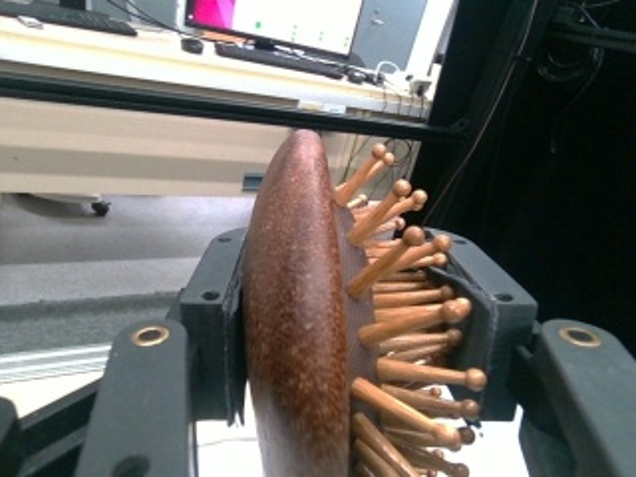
Find the depth of the monitor @ [271, 20]. Answer: The monitor @ [271, 20] sits about 148.3cm away.
Which lies at the greater depth: the black bar @ [72, 92] or the point at [8, 324]? Answer: The point at [8, 324], by depth.
how far away is the point at [18, 199] from the camera in this shot Answer: Around 166.4cm.
Compare the point at [68, 156] with the point at [489, 215]: which one is closer to the camera? Answer: The point at [68, 156] is the nearer one.
